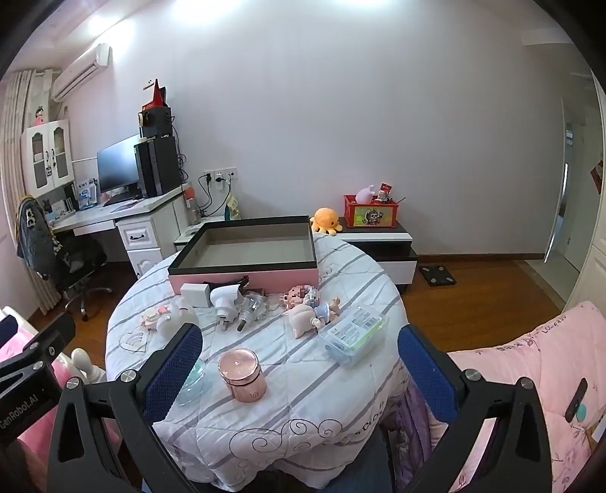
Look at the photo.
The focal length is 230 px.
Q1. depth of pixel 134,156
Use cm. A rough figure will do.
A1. 124 centimeters

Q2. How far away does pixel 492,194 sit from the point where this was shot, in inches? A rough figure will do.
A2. 57 inches

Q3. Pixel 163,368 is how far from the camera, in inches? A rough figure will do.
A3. 3 inches

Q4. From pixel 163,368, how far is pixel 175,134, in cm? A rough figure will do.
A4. 177 centimeters

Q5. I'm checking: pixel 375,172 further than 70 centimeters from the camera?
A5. yes

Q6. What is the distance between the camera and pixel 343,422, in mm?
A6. 210 millimeters

